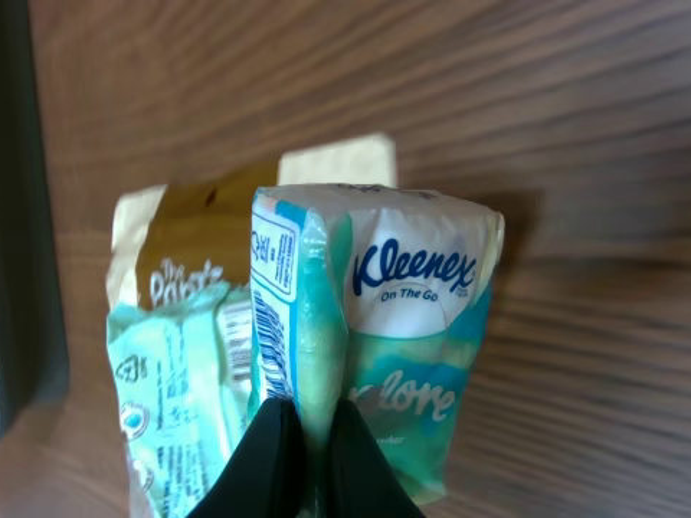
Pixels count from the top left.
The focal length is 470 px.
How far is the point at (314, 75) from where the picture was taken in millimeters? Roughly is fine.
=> around 159 millimeters
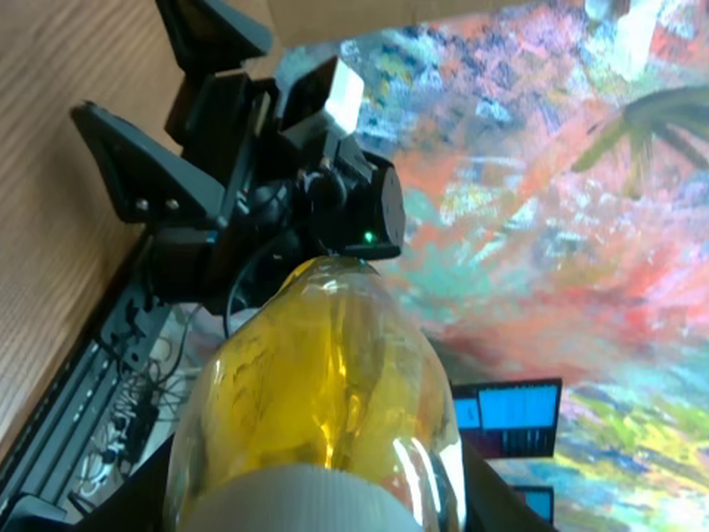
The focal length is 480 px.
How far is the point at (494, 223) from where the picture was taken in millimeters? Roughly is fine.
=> around 1132 millimeters
